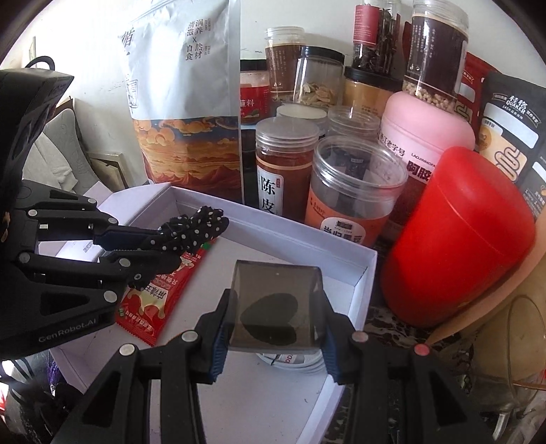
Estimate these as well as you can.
(1) What's the distance from my viewpoint to pixel x=315, y=416? Round it.
Solution: 10 cm
(2) How far away from the viewer does the smoky translucent square case near x=277, y=308 sit? Round it.
Solution: 9 cm
(3) What's the distance from my viewpoint to pixel x=248, y=117? Round it.
Solution: 30 cm
(4) Compare pixel x=193, y=155 with pixel x=304, y=407: which one is closer to the camera?
Solution: pixel x=304, y=407
